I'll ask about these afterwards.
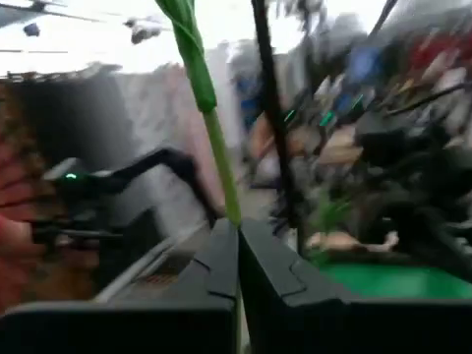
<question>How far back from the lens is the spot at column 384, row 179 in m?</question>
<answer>As far as I can tell, the spot at column 384, row 179 is 0.413 m from the camera.</answer>
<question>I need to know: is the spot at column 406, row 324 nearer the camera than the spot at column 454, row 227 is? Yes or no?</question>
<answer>yes</answer>
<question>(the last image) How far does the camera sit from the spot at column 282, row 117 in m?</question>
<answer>Measured from the camera, the spot at column 282, row 117 is 0.918 m away.</answer>
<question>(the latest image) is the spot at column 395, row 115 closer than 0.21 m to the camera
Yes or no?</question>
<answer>no</answer>
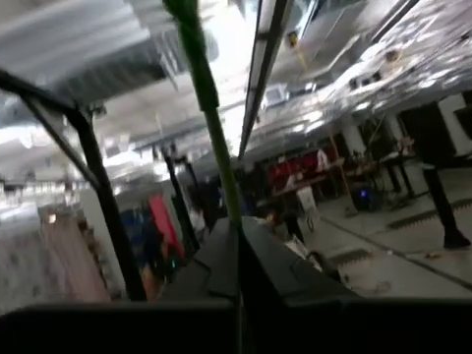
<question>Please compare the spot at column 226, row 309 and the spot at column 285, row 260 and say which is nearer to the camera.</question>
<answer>The spot at column 226, row 309 and the spot at column 285, row 260 differ in depth, and the closer of them is the spot at column 226, row 309.</answer>
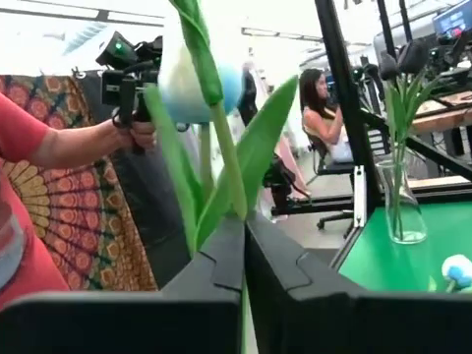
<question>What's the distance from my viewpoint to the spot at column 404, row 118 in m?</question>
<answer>The camera is separated from the spot at column 404, row 118 by 0.552 m.</answer>
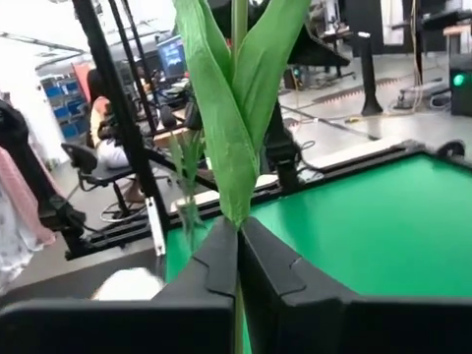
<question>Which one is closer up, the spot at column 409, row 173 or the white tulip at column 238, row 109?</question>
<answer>Between the white tulip at column 238, row 109 and the spot at column 409, row 173, the nearer to the camera turns out to be the white tulip at column 238, row 109.</answer>
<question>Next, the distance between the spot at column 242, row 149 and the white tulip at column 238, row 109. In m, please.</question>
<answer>The vector from the spot at column 242, row 149 to the white tulip at column 238, row 109 has a length of 0.013 m.</answer>
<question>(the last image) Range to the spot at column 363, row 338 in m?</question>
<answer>The spot at column 363, row 338 sits 0.040 m from the camera.</answer>
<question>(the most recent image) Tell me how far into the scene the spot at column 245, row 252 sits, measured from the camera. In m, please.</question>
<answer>The spot at column 245, row 252 has a depth from the camera of 0.092 m.</answer>
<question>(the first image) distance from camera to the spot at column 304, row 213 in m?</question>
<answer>The depth of the spot at column 304, row 213 is 0.992 m.</answer>
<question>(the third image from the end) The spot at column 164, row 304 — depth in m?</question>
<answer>Relative to the camera, the spot at column 164, row 304 sits at a depth of 0.035 m.</answer>
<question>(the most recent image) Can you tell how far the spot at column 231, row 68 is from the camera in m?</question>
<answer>The camera is separated from the spot at column 231, row 68 by 0.107 m.</answer>
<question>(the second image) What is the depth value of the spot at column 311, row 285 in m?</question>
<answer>The estimated depth of the spot at column 311, row 285 from the camera is 0.063 m.</answer>
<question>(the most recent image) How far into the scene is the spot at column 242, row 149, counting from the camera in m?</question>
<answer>Relative to the camera, the spot at column 242, row 149 sits at a depth of 0.105 m.</answer>
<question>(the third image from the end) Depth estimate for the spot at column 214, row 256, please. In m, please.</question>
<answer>Along the camera's viewing axis, the spot at column 214, row 256 is 0.073 m out.</answer>
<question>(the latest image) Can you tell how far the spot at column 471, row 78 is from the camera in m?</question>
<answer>From the lens, the spot at column 471, row 78 is about 3.703 m away.</answer>
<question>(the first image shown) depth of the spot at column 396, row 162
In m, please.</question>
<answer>The camera's distance to the spot at column 396, row 162 comes out to 0.410 m.</answer>
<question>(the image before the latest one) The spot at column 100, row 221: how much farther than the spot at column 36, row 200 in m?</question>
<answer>With the spot at column 36, row 200 set to zero depth, the spot at column 100, row 221 sits at 0.401 m.</answer>
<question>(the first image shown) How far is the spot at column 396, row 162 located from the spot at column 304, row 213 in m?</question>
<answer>The spot at column 396, row 162 and the spot at column 304, row 213 sit about 0.595 m from each other.</answer>
